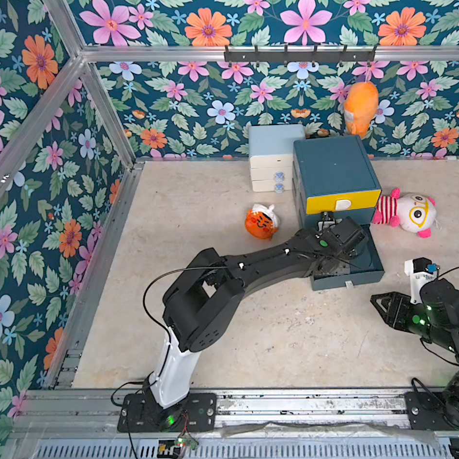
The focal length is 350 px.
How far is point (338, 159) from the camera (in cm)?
92.4
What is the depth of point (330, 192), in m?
0.84
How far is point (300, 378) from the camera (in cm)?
80.0
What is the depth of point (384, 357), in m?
0.83
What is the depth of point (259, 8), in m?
0.88
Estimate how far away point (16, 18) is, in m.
0.76
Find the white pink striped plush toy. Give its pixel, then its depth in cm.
(417, 213), 99.1 cm
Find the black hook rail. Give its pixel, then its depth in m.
(256, 56), 0.938 m
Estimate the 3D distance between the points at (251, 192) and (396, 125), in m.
0.52
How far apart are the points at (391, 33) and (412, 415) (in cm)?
90.2
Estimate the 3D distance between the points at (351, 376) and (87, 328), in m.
0.65
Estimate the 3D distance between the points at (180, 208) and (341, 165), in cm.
52.0
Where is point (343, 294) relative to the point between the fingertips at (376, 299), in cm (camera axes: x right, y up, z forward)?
-4.7, -3.0, 14.7
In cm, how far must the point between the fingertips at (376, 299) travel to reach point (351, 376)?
18.9
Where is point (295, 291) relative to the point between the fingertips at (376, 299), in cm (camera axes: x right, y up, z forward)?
-17.1, -2.2, 14.6
